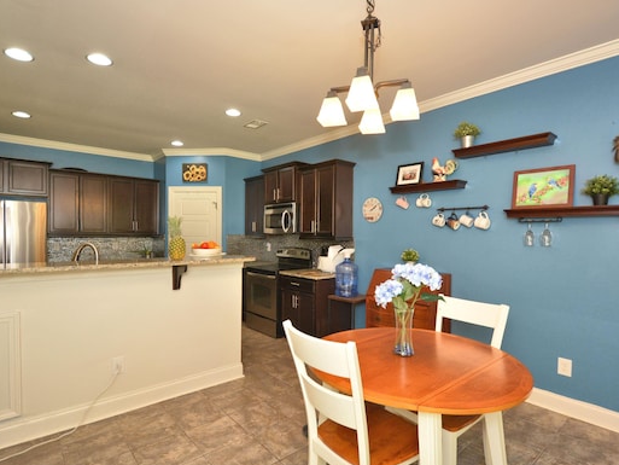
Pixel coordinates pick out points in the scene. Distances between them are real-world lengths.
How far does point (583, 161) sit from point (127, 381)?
3.66 meters

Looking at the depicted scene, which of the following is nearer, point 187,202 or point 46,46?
point 46,46

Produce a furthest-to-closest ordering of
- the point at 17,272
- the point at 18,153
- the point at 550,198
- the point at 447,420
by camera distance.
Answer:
the point at 18,153 > the point at 550,198 > the point at 17,272 > the point at 447,420

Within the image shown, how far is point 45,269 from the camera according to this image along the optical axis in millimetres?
2005

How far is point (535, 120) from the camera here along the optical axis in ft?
8.78

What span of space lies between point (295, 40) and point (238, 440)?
2605mm

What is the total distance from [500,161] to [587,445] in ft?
6.71

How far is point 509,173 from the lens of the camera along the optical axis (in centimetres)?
279

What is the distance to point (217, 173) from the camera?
206 inches

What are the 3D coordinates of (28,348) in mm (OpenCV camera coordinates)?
(-1771, 729, 2060)

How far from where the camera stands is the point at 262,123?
3.99m

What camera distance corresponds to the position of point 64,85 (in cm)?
288

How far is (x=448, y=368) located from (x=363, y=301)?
93.8 inches

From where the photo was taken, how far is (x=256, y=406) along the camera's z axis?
8.27 feet

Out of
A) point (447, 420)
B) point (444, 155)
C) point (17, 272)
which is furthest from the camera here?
point (444, 155)

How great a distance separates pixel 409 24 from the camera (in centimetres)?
209

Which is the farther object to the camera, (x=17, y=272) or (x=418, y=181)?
(x=418, y=181)

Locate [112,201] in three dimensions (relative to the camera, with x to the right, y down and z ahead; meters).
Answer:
(-2.97, -0.47, 4.98)

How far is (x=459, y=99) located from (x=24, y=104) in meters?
4.22

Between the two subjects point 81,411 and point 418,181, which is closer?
point 81,411

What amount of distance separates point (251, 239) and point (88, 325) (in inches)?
131

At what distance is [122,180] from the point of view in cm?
504

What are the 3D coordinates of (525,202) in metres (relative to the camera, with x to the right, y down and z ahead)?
(1.68, -0.23, 2.67)
